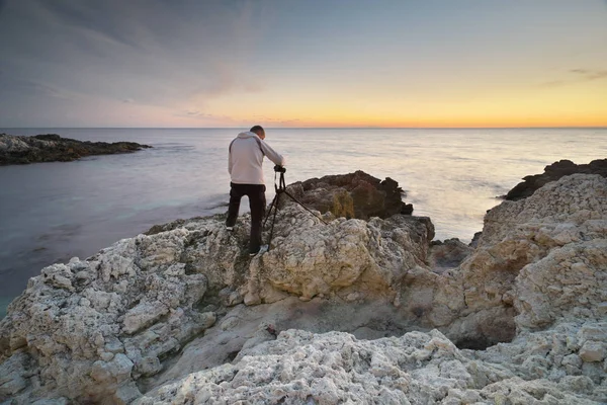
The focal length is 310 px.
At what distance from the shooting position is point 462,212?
15312mm

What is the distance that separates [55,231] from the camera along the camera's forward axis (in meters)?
11.3

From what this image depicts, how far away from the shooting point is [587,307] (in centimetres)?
260

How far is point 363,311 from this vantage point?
3783 mm

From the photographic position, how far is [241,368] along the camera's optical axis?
2.19 metres

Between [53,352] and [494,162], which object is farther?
[494,162]

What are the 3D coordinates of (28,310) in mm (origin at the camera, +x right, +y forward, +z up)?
(-2956, 3332, -1160)

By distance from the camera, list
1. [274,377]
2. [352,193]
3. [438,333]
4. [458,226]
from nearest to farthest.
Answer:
1. [274,377]
2. [438,333]
3. [352,193]
4. [458,226]

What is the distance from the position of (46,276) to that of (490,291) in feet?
16.9

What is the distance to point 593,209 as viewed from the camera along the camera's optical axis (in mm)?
3621

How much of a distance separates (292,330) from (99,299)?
7.46 ft

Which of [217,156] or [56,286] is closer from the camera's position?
[56,286]

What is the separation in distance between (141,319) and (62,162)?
3407 cm

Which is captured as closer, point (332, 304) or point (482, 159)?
point (332, 304)

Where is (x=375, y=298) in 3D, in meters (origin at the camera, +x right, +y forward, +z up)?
(0.92, 3.94, -1.22)

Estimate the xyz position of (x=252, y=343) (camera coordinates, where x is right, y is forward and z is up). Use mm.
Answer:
(-509, 3086, -1407)

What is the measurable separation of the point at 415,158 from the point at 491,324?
38813 mm

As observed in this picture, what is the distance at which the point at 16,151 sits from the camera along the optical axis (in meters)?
29.1

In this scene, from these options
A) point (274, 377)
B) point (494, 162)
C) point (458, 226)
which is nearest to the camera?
point (274, 377)

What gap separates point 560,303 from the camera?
9.09 ft

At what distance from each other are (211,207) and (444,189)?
14.7 meters

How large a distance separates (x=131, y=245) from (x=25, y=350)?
1490 millimetres

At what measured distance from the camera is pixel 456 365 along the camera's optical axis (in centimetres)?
219
